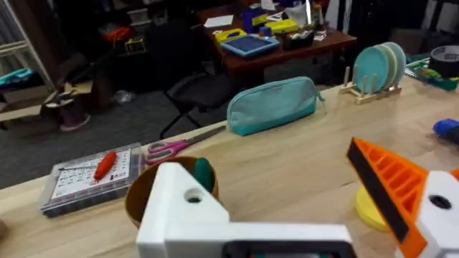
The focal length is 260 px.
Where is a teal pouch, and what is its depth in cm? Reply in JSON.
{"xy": [273, 104], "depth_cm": 62.2}
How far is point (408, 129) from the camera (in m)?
0.562
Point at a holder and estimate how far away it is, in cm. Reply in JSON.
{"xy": [363, 97], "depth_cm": 66.3}
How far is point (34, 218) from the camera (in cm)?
51.8
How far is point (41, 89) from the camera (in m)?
2.709
